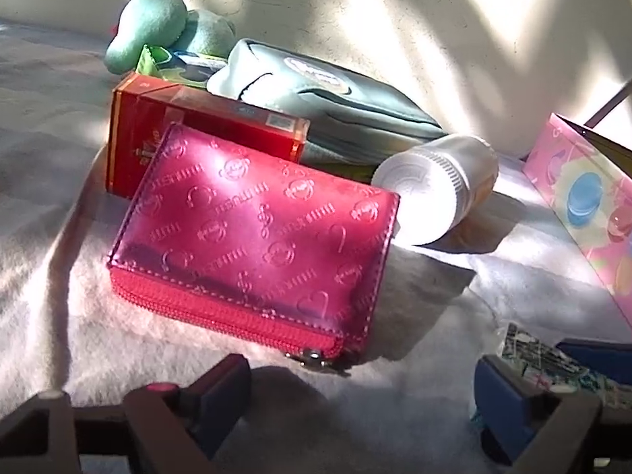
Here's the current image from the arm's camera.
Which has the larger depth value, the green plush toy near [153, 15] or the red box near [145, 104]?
Of the green plush toy near [153, 15] and the red box near [145, 104], the one sitting further away is the green plush toy.
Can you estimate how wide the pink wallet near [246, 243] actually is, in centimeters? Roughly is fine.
A gripper closing on the pink wallet near [246, 243] needs an opening of about 10 centimeters.
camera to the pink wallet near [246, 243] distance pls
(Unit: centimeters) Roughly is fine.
The camera sees the pink wallet near [246, 243] at a depth of 18 centimeters.
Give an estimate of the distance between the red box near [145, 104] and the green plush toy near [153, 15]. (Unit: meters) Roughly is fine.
A straight line from the red box near [145, 104] to the green plush toy near [153, 15] would be 0.19 meters long.
